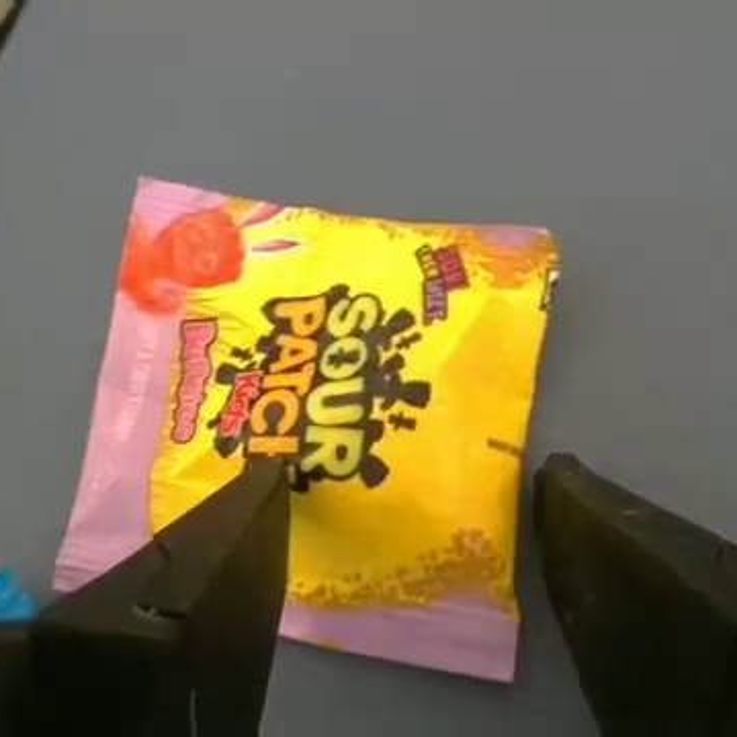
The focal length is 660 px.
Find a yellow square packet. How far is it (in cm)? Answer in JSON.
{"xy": [324, 334], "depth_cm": 11.1}
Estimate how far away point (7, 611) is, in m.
0.107
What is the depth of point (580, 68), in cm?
13.5
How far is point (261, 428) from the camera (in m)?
0.108
